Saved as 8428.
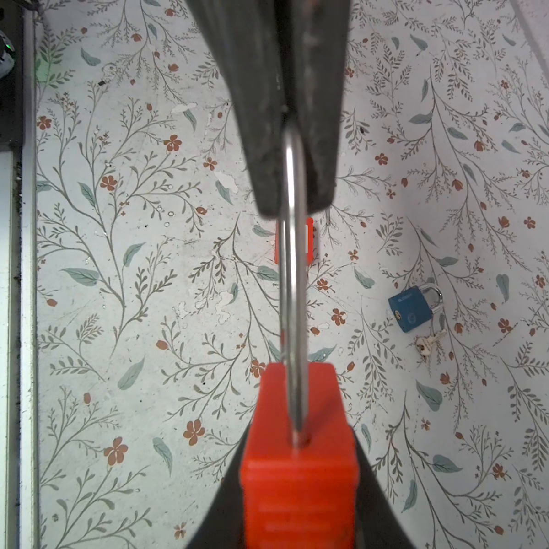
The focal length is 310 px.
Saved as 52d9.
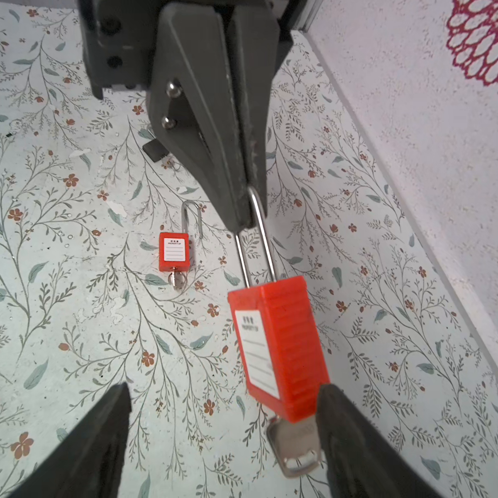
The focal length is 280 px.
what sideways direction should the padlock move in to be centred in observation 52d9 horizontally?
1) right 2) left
1)
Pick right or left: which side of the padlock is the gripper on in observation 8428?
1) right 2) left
2)
